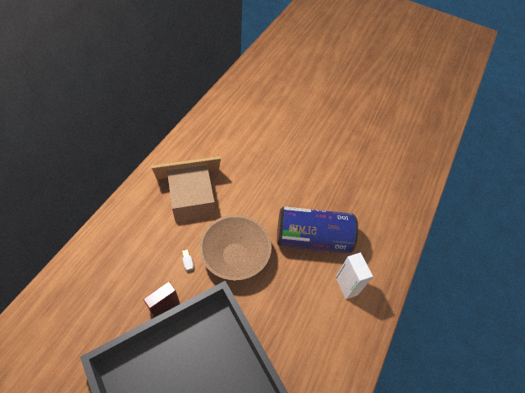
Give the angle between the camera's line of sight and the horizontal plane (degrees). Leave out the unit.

57

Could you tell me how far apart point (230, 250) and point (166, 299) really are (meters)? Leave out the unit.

0.138

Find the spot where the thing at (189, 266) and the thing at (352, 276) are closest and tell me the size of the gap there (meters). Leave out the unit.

0.226

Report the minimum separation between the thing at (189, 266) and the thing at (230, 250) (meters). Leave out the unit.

0.026

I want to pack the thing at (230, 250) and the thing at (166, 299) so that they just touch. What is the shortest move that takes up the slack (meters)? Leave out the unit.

0.057

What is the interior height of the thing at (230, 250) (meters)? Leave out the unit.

0.032

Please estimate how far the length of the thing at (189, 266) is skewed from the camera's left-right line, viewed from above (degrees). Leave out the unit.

71

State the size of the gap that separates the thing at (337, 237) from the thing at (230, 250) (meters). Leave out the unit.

0.011

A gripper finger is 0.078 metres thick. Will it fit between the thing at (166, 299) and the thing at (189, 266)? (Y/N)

N.

